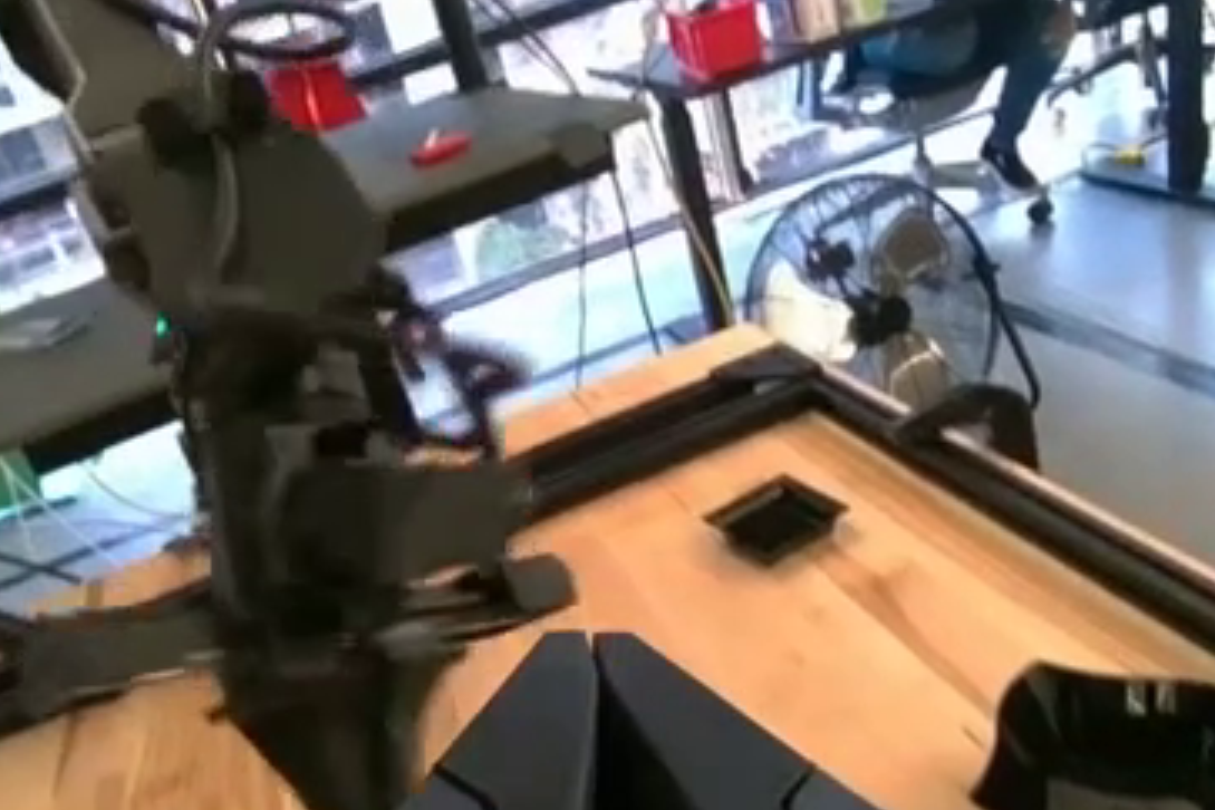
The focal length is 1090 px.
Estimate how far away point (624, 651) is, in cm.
10.0
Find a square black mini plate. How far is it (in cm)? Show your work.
Position in the image: (781, 517)
Opposite edges: (731, 543), (823, 494)
Size in the image = √((823 - 731)² + (543 - 494)²) = 104 px
True size ≈ 6.3 cm
Depth = focal length × true size / size in the image = 1090 × 6.3 / 104 = 66.0 cm
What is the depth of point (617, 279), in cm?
344.3
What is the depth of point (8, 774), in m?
0.648
